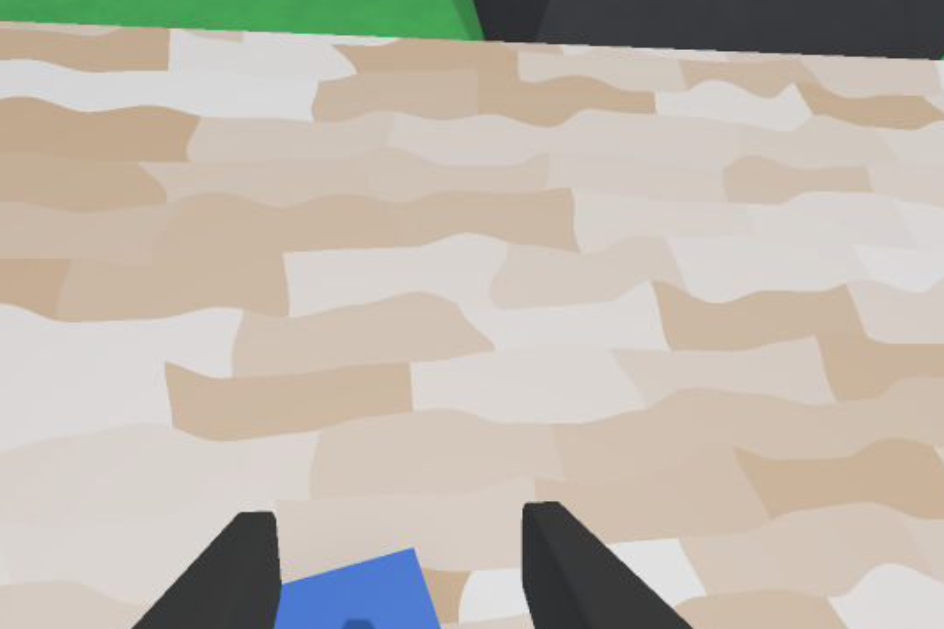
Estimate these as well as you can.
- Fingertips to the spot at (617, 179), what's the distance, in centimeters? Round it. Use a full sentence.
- The separation between the fingertips and the spot at (617, 179) measures 20 cm.
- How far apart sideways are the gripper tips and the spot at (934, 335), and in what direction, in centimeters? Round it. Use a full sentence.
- The TCP must translate sideways to align with the spot at (934, 335), by 19 cm right.
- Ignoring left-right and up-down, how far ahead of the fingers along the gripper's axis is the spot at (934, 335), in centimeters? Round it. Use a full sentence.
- The axial distance from the jaws to the spot at (934, 335) is 14 cm.
